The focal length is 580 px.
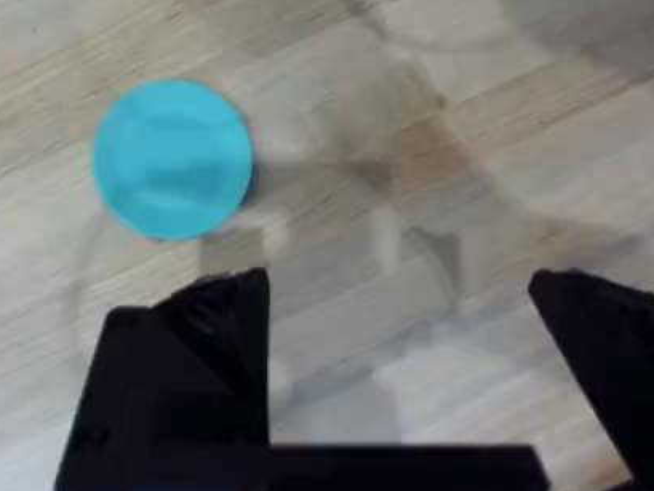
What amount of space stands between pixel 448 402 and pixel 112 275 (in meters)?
0.27

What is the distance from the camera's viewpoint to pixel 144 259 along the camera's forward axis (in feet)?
1.37

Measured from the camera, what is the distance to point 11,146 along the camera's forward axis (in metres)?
0.40

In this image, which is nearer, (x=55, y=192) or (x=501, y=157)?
(x=55, y=192)

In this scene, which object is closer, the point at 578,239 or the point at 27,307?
the point at 27,307

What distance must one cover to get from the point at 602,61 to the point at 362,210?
0.700ft

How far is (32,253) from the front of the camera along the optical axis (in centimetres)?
40.6

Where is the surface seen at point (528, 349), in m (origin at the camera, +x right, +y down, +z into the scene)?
(0.151, 0.078, 0.458)

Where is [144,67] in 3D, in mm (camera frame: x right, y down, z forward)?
(-133, -130, 414)

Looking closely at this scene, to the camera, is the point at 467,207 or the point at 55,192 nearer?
the point at 55,192

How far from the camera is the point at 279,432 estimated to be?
0.43 metres

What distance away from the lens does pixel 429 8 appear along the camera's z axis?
0.44 meters

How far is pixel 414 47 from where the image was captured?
17.35 inches

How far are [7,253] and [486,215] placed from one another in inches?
14.00

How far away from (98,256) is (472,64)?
312 mm

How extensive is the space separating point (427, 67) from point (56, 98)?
274 millimetres

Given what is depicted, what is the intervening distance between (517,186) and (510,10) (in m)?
0.13

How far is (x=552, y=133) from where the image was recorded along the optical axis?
457 millimetres

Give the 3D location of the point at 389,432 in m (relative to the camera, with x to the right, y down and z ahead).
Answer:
(0.046, 0.140, 0.446)

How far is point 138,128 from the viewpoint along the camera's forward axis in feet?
1.34

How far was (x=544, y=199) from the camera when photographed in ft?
1.50
